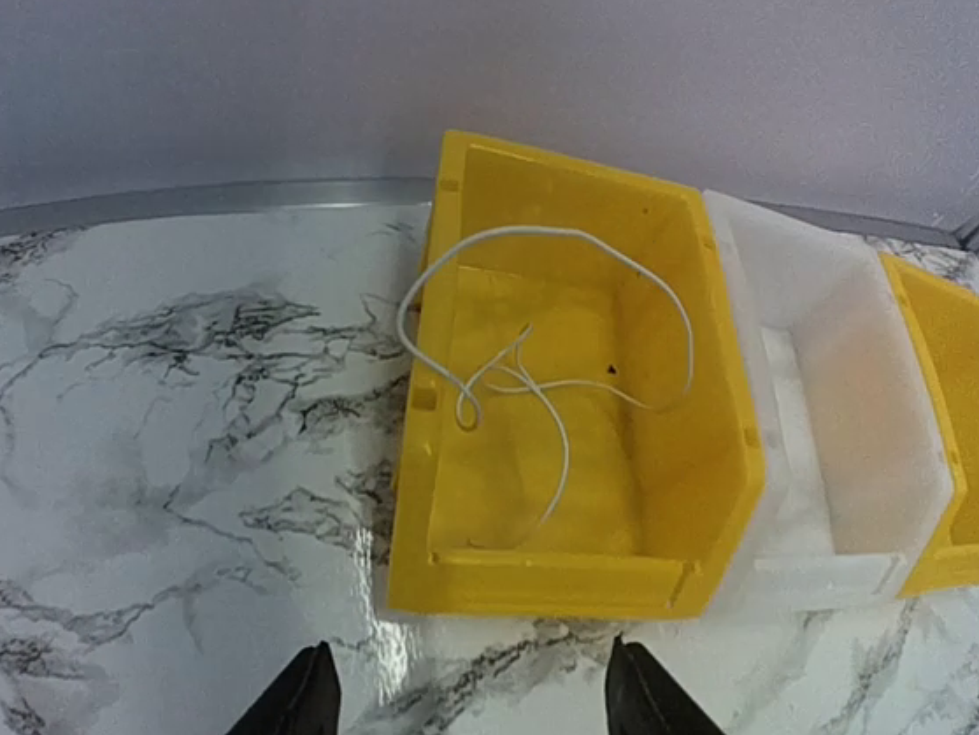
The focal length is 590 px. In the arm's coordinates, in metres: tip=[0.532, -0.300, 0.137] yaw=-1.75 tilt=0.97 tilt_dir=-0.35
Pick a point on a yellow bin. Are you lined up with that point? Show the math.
Yellow bin: at (527, 581)
Where the gripper would land, going straight down: (396, 675)
Error right in the image ≈ 0.039 m
Error up in the image ≈ 0.031 m
Image right, in the arm's axes = (cos(yaw), sin(yaw)) = (cos(-1.75), sin(-1.75)) = (-0.178, -0.984)
Image up, in the arm's axes = (-sin(yaw), cos(yaw)) = (0.984, -0.178)
Move = error right × image right + error up × image up = 0.039 × (-0.178, -0.984) + 0.031 × (0.984, -0.178) = (0.024, -0.044) m
Target = tip + move = (0.532, -0.300) + (0.024, -0.044) = (0.556, -0.344) m
Length of the move = √(0.024² + (-0.044)²) = 0.050 m
Lined up (within 0.02 m)? 0.050 ≥ 0.02, so no
